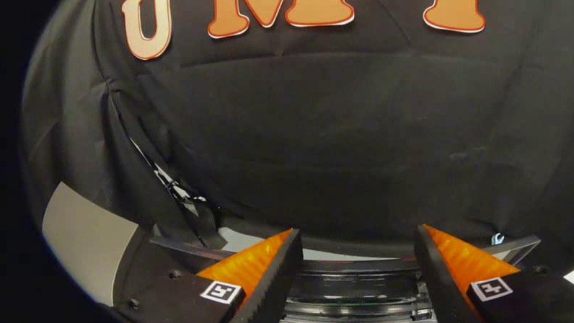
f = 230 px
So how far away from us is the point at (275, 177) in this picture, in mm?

869 mm, roughly.

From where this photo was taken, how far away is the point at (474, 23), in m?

Roughly 0.335 m.

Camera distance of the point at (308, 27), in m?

The camera is 0.484 m from the point at (308, 27).

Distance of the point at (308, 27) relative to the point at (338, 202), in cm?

It comes to 68.9 cm.

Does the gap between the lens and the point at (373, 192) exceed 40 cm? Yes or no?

yes

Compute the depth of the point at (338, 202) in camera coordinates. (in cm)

The point at (338, 202) sits about 86.1 cm away.

